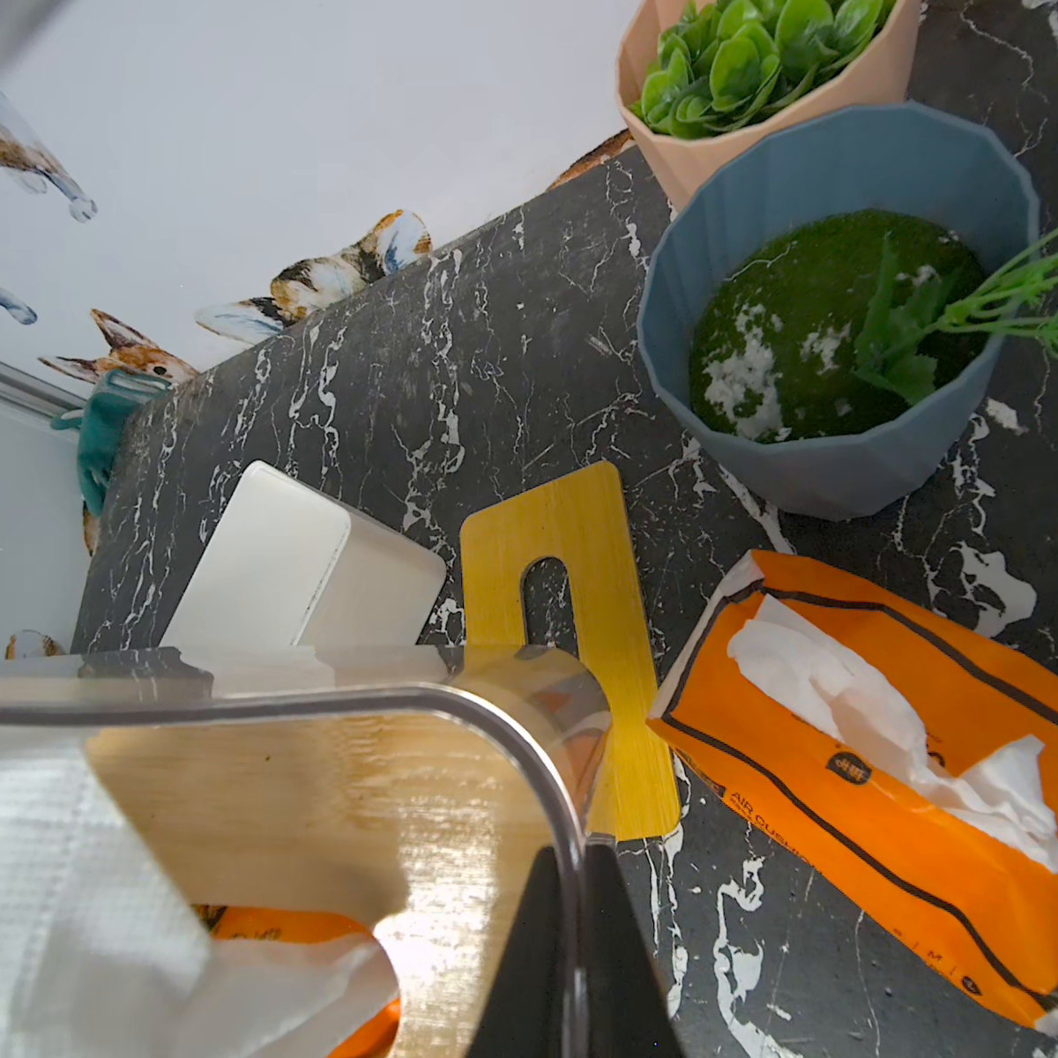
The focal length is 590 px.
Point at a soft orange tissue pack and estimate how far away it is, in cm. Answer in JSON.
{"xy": [947, 676], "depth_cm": 20.6}
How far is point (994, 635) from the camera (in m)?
0.27
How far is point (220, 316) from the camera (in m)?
0.65
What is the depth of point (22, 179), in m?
0.50
